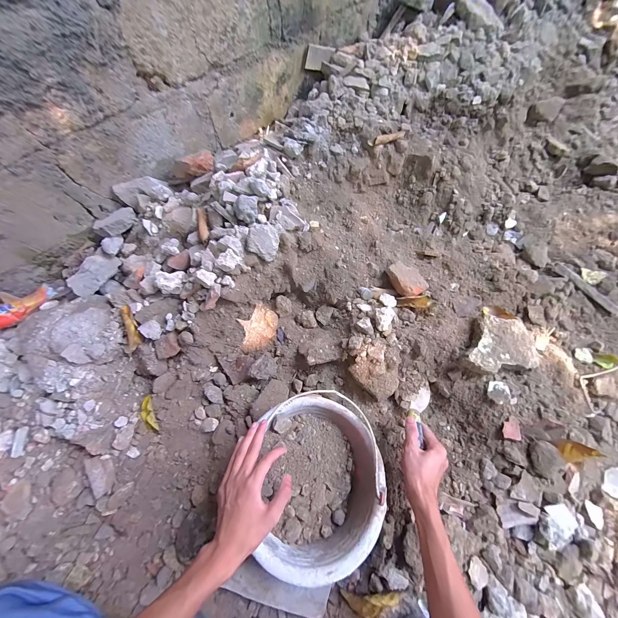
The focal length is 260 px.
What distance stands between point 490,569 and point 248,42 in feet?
4.07

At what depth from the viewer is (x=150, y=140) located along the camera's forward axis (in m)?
0.66

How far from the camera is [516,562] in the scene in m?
0.47

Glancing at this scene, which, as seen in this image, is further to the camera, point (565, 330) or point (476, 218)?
point (476, 218)

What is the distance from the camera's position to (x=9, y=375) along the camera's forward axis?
0.60 m

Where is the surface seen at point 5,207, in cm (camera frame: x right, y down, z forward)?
(-65.8, -22.0, 56.3)

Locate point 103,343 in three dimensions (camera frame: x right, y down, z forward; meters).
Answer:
(-0.440, 0.074, 0.555)

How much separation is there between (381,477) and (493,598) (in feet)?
0.92

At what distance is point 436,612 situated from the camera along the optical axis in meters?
0.30

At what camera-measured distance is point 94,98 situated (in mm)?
538

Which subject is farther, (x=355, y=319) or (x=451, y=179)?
(x=451, y=179)

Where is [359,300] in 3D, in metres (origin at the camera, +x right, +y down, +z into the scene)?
(0.123, -0.021, 0.628)

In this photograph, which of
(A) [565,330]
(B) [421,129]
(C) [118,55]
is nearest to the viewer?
(C) [118,55]

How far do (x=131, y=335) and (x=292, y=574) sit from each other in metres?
0.52

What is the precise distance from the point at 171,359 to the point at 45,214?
1.470 feet

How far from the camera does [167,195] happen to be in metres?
0.67

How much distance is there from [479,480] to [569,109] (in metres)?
1.29

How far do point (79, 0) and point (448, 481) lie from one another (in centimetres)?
108.0

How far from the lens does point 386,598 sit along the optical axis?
1.423ft

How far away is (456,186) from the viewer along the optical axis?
0.69m

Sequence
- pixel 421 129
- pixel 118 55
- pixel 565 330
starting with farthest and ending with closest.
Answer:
pixel 421 129 → pixel 565 330 → pixel 118 55

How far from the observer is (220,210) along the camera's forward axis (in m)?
0.56
